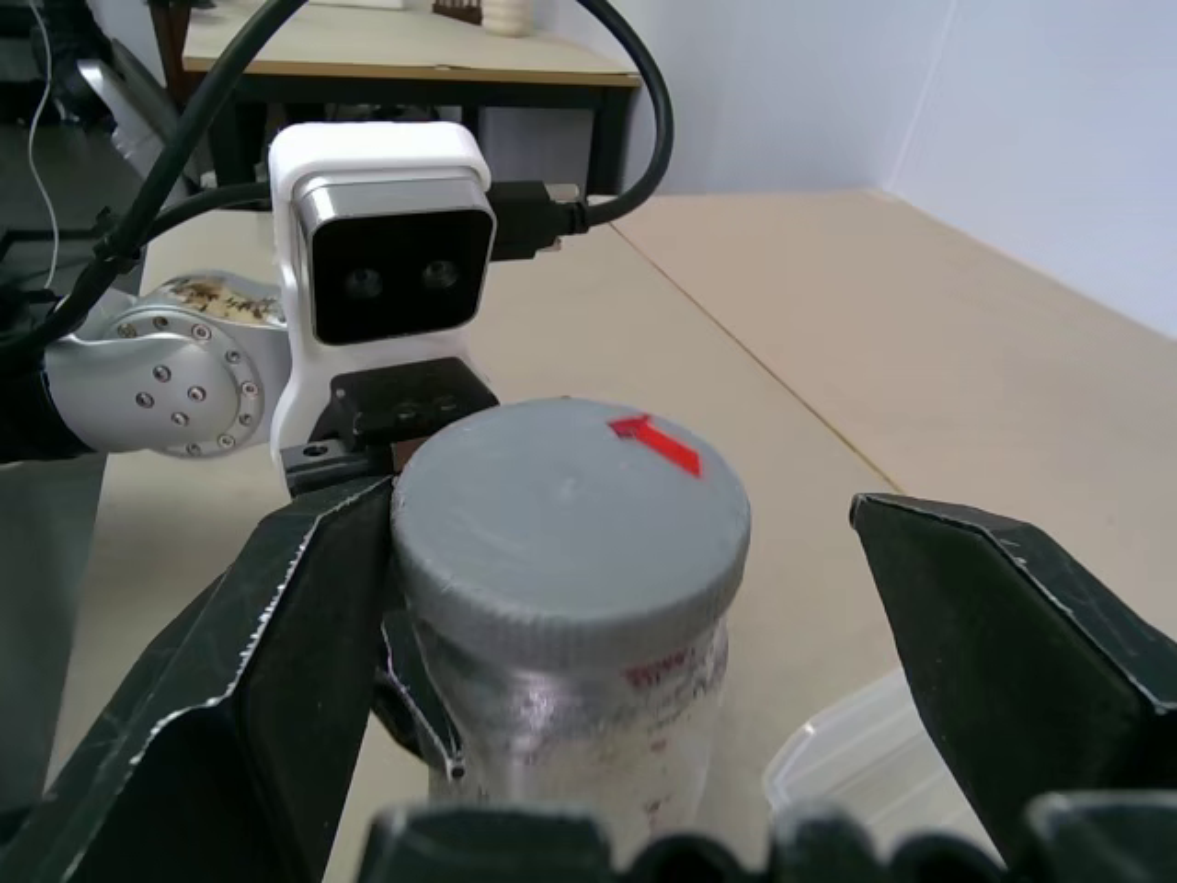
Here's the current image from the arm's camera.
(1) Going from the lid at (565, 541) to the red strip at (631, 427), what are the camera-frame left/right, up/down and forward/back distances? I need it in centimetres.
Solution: right: 1.0; up: 1.5; forward: 2.2
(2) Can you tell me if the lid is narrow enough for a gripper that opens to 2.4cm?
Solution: No.
